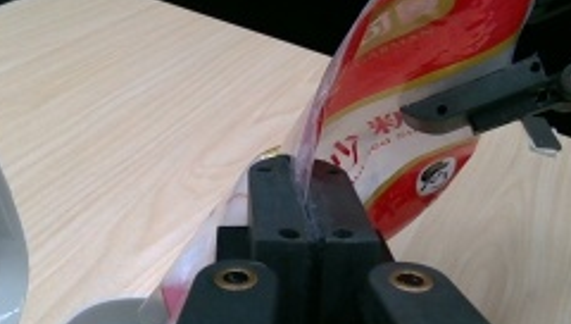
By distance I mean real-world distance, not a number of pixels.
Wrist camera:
Distance, the spot at pixel (467, 15) to the spot at pixel (350, 117)?
=> approximately 40 mm
If you measured from the camera, would the spot at pixel (8, 15) or the spot at pixel (132, 217) be closer?
=> the spot at pixel (132, 217)
Find the difference in distance from the camera, the spot at pixel (467, 15) versus the spot at pixel (308, 270).
=> approximately 58 mm
camera to the spot at pixel (503, 58) distance pls
=> approximately 150 mm
In this picture, how far from the camera is the spot at pixel (412, 287)?
=> approximately 74 mm
So how far away from us is the spot at pixel (350, 117) in this picture?
=> approximately 152 mm
